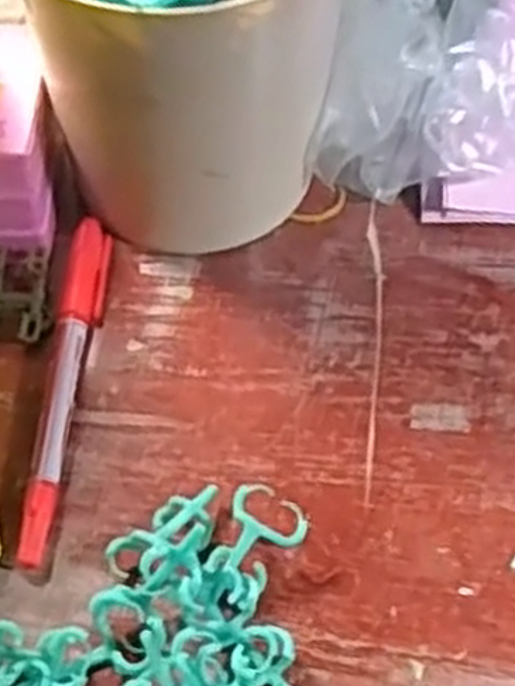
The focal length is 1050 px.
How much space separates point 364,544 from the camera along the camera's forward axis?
0.334m

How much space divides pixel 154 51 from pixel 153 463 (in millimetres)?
132

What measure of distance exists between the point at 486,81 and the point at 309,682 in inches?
8.90

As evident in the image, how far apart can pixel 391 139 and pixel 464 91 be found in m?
0.032

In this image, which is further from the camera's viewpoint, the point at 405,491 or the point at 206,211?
the point at 206,211

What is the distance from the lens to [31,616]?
12.49 inches

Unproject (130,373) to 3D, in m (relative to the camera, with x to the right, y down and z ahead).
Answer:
(-0.045, 0.011, 0.370)

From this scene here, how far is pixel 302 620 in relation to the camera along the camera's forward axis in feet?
1.042

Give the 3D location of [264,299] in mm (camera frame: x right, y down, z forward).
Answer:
(2, -16, 392)

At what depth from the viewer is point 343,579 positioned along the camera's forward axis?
327 mm

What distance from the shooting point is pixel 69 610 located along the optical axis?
0.318m

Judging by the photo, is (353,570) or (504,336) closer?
(353,570)

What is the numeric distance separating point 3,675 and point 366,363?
0.162 metres

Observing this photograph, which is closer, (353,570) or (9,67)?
(353,570)

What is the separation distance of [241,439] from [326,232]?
0.101 metres

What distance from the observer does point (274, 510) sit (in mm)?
337

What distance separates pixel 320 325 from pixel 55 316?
96 mm

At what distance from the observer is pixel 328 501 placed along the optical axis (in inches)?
13.46

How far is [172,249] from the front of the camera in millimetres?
403

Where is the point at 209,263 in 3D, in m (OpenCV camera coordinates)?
(-0.019, -0.030, 0.402)

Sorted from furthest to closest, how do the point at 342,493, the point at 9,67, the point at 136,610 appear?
1. the point at 9,67
2. the point at 342,493
3. the point at 136,610

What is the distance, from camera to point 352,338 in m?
0.382

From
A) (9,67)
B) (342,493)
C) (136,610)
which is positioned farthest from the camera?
(9,67)
